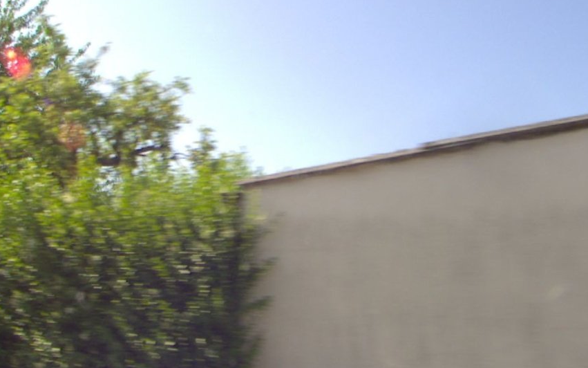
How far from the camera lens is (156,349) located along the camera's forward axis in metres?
4.71

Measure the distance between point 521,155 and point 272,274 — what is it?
165 cm

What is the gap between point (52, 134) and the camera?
6240mm

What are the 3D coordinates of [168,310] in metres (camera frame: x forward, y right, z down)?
(4.60, -0.87, 0.84)

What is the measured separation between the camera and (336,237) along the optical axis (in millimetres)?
4426

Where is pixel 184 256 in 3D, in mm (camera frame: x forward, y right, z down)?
(4664, -761, 473)

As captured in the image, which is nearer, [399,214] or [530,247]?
[530,247]

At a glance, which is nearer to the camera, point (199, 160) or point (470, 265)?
point (470, 265)

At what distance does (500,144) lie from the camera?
4.11 meters

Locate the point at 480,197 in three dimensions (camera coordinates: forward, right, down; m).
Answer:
(4.08, 1.03, 0.09)

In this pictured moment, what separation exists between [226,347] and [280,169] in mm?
1589

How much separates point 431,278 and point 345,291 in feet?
1.75

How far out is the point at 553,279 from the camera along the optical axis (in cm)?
388

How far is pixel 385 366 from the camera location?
4.15m

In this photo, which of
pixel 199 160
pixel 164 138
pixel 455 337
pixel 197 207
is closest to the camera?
pixel 455 337

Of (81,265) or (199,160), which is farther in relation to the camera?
(199,160)

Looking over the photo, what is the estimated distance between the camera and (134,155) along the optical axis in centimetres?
718

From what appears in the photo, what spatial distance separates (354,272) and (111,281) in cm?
188

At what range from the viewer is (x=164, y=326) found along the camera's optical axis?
4.64 m

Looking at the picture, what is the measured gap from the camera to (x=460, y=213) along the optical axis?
4143mm

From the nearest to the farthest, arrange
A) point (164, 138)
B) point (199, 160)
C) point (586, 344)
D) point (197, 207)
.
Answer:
point (586, 344) → point (197, 207) → point (199, 160) → point (164, 138)

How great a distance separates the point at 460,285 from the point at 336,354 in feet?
2.82

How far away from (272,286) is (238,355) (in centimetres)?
51
